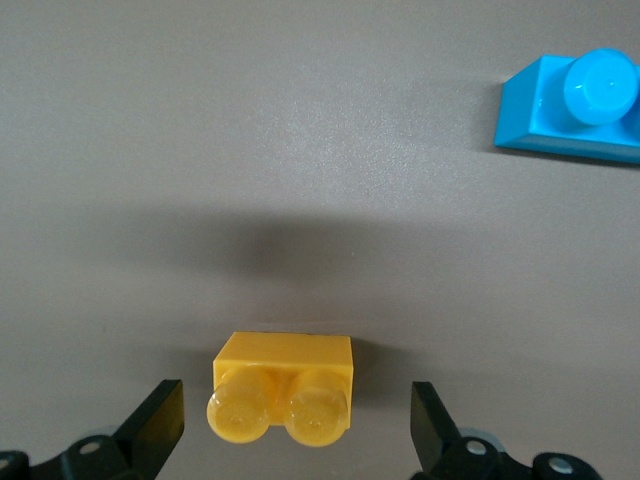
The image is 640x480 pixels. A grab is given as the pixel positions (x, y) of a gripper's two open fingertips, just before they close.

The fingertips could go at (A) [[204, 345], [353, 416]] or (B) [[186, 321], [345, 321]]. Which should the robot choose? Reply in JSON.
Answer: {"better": "A", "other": "misses"}

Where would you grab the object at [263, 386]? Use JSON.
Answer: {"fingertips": [[284, 431], [286, 329]]}

